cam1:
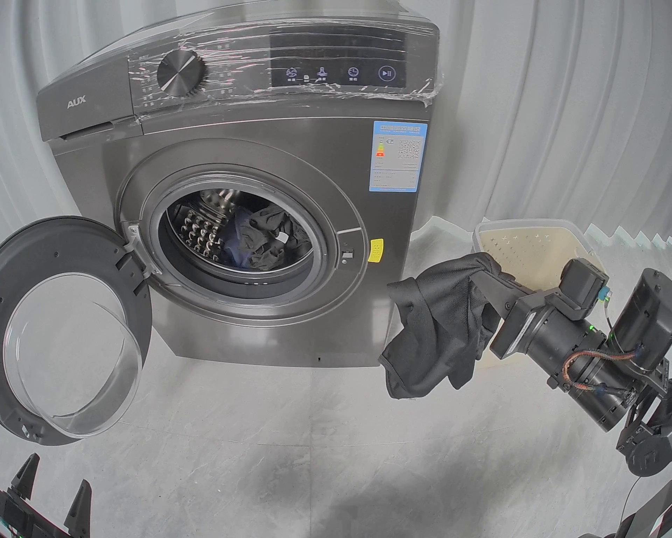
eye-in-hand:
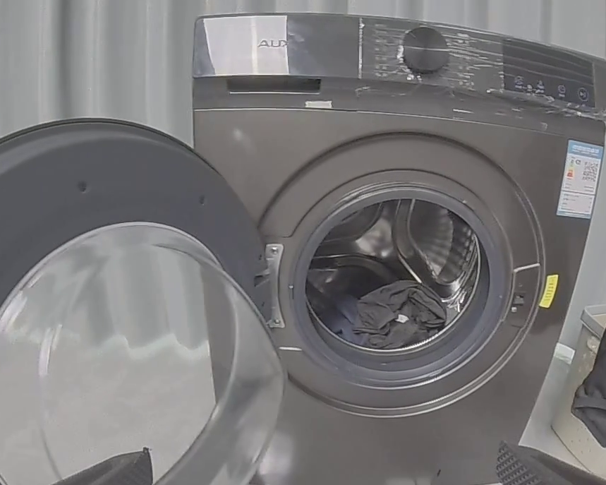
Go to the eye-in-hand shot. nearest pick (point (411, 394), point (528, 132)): Point (528, 132)
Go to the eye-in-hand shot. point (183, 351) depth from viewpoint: 38 centimeters
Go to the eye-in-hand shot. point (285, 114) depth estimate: 46 centimeters
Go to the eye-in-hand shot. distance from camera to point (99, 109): 96 centimeters
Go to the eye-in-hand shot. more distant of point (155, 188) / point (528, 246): Point (528, 246)
